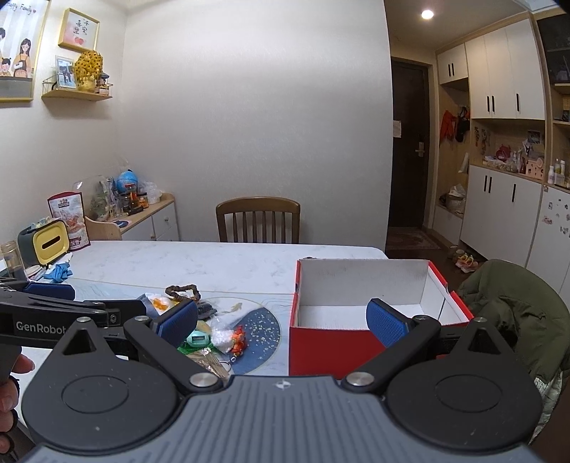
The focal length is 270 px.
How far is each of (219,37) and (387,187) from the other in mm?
1321

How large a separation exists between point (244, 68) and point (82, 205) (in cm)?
108.0

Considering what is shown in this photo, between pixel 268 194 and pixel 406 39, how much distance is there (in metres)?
2.66

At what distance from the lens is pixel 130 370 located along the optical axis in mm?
52

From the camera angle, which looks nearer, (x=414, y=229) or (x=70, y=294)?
(x=70, y=294)

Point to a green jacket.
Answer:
(517, 313)

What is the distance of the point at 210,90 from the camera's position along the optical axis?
1.30m

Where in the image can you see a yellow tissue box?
(48, 246)

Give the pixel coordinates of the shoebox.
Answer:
(363, 313)

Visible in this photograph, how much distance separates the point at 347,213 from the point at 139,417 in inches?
61.02

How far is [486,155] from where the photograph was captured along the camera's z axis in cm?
201.3

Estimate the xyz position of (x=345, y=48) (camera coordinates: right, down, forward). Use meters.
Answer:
(0.352, -1.056, 1.190)

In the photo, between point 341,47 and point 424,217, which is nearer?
point 341,47

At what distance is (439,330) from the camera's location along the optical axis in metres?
0.08

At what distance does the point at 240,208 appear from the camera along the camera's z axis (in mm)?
1407

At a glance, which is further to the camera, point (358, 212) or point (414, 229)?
point (414, 229)

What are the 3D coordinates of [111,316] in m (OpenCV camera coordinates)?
(-0.102, 0.047, 0.131)

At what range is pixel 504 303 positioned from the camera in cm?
56.8

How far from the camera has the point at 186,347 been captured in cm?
40.8

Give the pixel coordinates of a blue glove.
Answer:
(59, 272)

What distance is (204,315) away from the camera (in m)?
0.50
